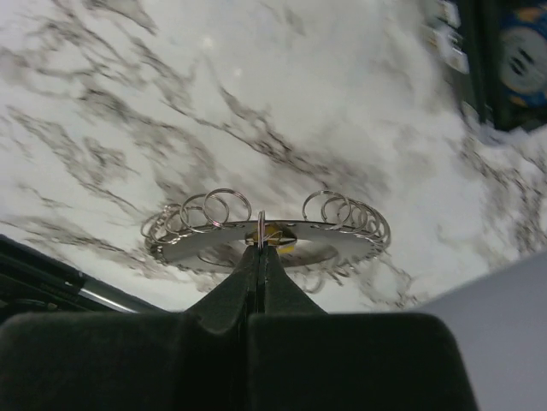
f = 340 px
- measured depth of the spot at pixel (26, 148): 0.20 m
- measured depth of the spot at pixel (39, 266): 0.28 m
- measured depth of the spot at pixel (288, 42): 0.16 m
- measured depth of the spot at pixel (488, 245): 0.25 m
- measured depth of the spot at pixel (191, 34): 0.16 m
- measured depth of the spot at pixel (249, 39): 0.16 m
